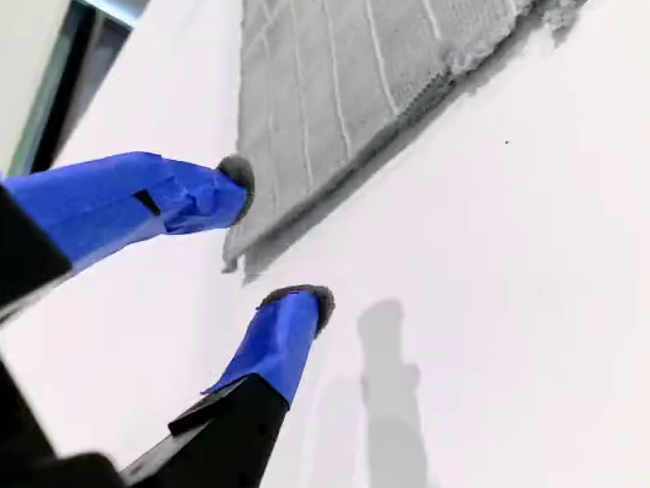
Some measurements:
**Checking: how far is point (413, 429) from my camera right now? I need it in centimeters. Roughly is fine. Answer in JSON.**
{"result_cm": 16}

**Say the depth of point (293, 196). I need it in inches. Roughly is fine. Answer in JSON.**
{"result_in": 9}

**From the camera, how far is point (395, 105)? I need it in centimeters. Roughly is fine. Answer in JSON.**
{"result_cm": 20}

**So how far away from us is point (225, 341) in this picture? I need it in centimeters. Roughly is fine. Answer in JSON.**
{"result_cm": 25}

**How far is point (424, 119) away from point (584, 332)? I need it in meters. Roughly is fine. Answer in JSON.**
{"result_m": 0.10}

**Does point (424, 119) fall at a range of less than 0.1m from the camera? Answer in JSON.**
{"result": false}

